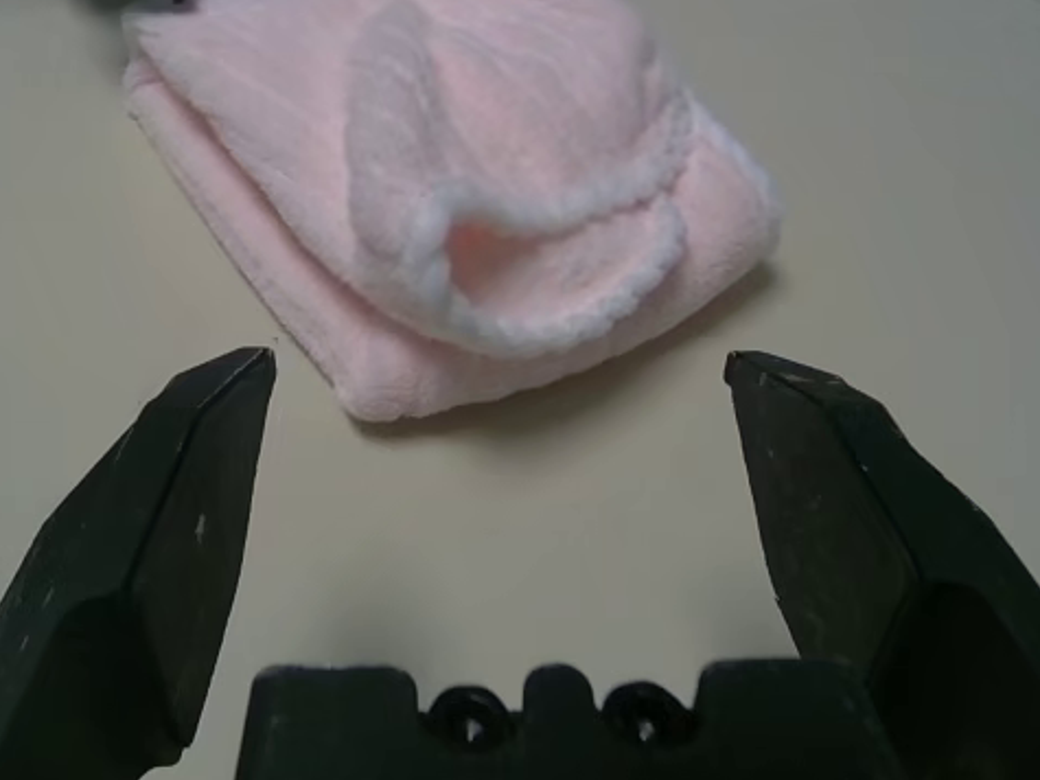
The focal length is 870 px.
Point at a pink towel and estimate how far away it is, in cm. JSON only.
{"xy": [445, 150], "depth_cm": 19.9}
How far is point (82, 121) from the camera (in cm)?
25.2
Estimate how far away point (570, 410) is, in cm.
20.4
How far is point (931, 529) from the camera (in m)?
0.080
